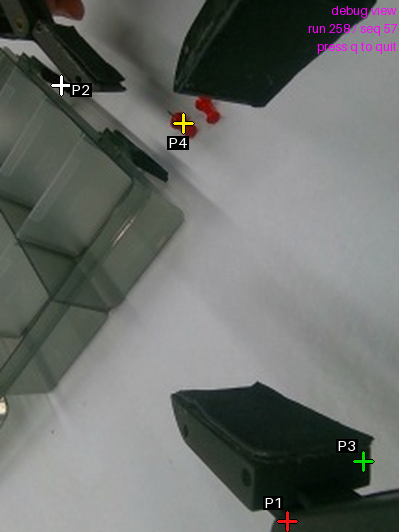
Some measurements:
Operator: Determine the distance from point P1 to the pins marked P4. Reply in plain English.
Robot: Around 18.7 centimetres.
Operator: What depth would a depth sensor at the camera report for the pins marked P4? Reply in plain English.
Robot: Close to 20.9 centimetres.
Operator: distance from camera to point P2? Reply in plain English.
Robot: Somewhere near 26.4 centimetres.
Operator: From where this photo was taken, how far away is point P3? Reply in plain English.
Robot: Roughly 7.0 centimetres from the viewpoint.
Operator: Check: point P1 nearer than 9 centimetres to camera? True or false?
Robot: true
